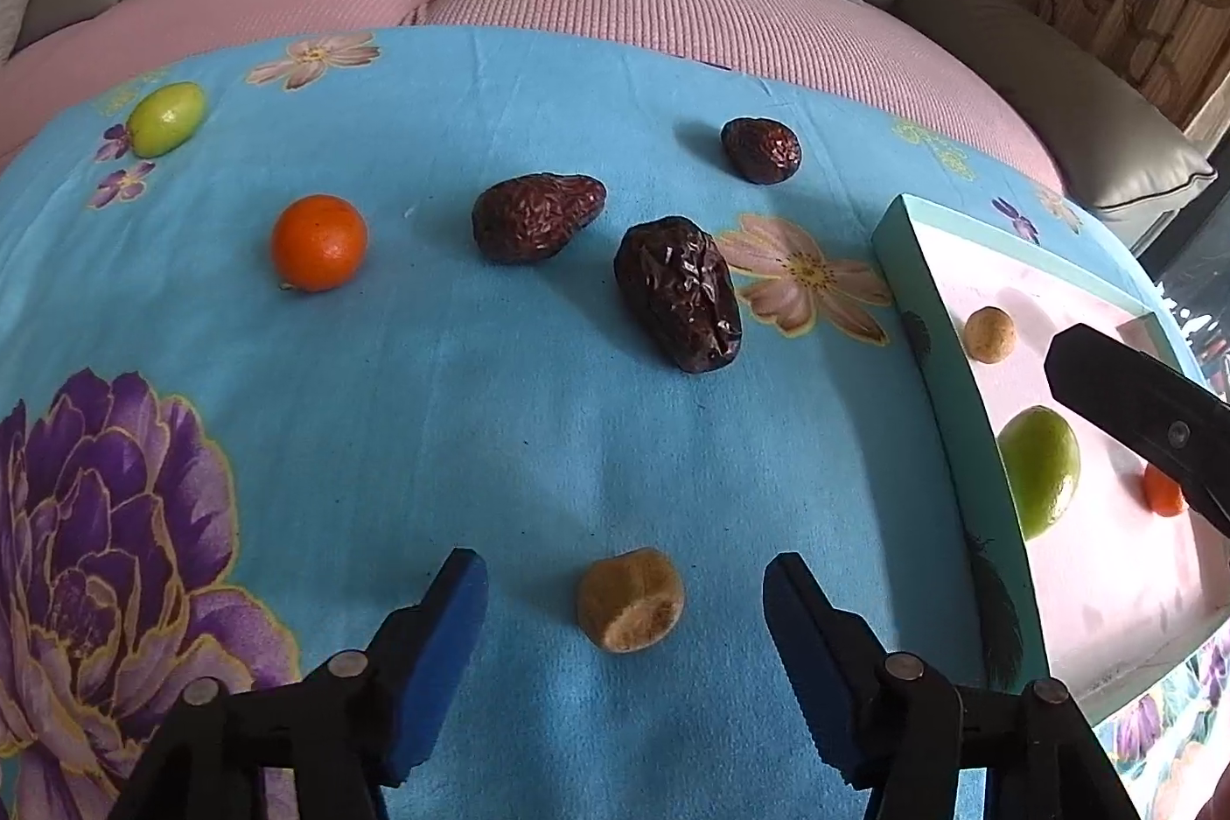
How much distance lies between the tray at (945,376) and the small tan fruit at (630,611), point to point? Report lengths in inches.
5.7 in

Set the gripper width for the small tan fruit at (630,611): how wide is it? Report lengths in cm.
2.6 cm

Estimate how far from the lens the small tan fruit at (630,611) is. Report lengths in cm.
11.4 cm

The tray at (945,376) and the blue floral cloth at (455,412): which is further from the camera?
The tray

